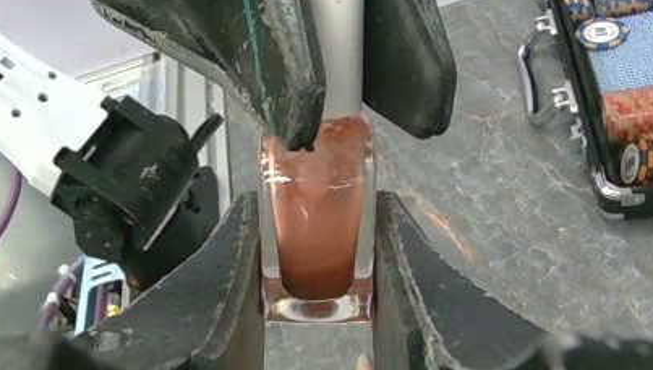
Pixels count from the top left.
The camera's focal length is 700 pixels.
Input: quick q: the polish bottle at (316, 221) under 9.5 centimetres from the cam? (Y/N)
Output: N
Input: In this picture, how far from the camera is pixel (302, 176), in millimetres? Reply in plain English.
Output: The distance between the lens and pixel (302, 176) is 116 millimetres.
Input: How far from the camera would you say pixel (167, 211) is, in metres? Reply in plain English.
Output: From the viewpoint of this photo, pixel (167, 211) is 0.459 metres away.
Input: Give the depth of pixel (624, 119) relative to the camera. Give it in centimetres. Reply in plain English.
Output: Seen from the camera, pixel (624, 119) lies at a depth of 47.8 centimetres.
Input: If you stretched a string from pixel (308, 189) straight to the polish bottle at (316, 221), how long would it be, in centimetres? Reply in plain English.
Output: Between pixel (308, 189) and the polish bottle at (316, 221), the distance is 0.6 centimetres.
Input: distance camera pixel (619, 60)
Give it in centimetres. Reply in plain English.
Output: The depth of pixel (619, 60) is 53.7 centimetres.
